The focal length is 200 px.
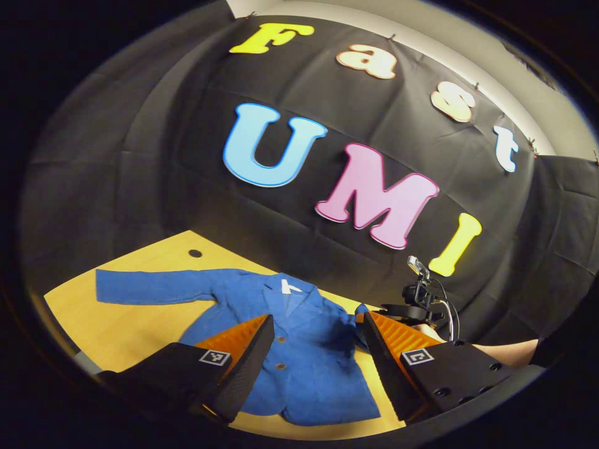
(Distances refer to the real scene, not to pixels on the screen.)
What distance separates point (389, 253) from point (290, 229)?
36.9 cm

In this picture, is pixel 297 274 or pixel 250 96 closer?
pixel 250 96

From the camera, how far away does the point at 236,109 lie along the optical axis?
533 millimetres

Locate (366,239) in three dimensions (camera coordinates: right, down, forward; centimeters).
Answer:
(23.0, 5.9, 65.7)

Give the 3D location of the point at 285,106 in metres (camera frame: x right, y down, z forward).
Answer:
(-0.052, -0.416, 0.523)

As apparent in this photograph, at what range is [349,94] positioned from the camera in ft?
1.62

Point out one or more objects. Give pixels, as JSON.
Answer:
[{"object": "yellow table", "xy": [124, 324]}, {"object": "blue jacket", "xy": [305, 337]}]

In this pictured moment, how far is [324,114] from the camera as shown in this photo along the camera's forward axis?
52.5 centimetres

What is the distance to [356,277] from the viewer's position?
71.2 cm

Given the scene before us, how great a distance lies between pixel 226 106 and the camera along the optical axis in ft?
1.73

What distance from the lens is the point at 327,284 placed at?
731 mm

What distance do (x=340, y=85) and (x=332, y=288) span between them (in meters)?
0.83

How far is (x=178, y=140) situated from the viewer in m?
0.57

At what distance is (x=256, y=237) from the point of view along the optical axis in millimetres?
691

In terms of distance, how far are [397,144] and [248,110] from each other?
1.612 feet

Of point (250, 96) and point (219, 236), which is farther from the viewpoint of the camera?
point (219, 236)

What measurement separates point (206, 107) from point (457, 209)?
3.245ft
